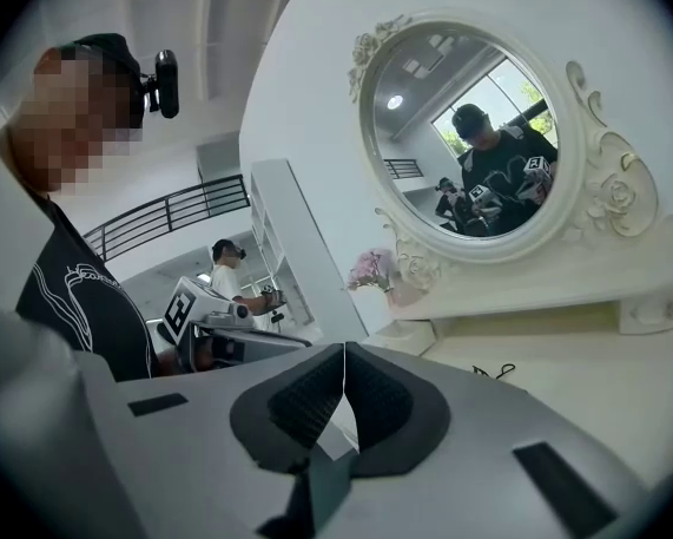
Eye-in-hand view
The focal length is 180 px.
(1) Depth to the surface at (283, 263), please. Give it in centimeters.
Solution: Maybe 118.9 cm.
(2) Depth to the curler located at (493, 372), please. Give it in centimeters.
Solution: Maybe 23.0 cm.
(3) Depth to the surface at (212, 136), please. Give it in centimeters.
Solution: Maybe 283.7 cm.
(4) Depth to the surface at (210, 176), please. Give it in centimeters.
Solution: Maybe 290.5 cm.
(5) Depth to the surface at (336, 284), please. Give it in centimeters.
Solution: Maybe 105.1 cm.
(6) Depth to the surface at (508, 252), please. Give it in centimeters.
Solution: Maybe 28.1 cm.
